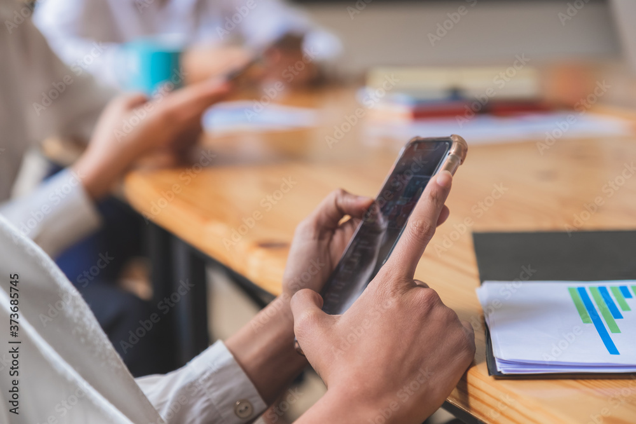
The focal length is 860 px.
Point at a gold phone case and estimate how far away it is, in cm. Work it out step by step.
Pixel: (446, 164)
Opposite edges: (294, 346), (456, 136)
Size in pixels = √((456 − 294)² + (346 − 136)²) = 265 px
Real size ≈ 14.6 cm
Depth = focal length × real size ÷ size in pixels = 860 × 14.6 ÷ 265 = 47.4 cm
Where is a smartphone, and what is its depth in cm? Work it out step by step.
Pixel: (389, 217)
Opposite edges: (325, 311), (453, 135)
Size in pixels = √((453 − 325)² + (311 − 135)²) = 218 px
Real size ≈ 12.4 cm
Depth = focal length × real size ÷ size in pixels = 860 × 12.4 ÷ 218 = 48.9 cm
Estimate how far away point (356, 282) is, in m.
0.482
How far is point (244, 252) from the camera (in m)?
0.566
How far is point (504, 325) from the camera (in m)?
0.453
